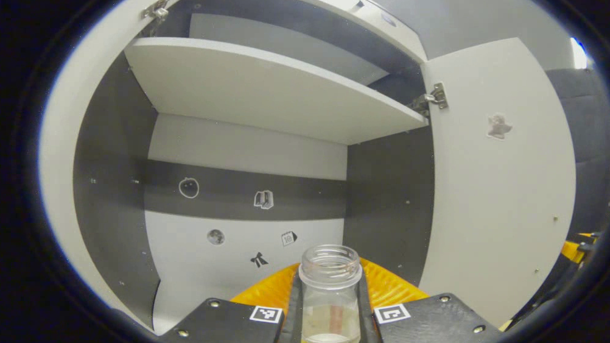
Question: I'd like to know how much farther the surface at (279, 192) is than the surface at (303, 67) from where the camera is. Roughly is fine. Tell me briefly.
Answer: Approximately 26 cm.

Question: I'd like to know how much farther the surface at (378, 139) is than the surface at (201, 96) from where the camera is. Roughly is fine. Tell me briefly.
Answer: Approximately 18 cm.

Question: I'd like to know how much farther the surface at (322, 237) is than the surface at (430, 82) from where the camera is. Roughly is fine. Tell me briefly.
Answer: Approximately 21 cm.

